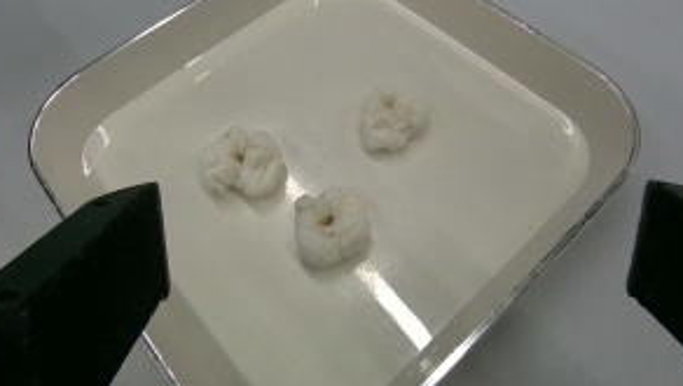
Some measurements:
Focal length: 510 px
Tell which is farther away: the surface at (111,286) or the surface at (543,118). surface at (543,118)
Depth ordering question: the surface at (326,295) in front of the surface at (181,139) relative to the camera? yes
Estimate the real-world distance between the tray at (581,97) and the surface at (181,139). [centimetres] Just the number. 13.4
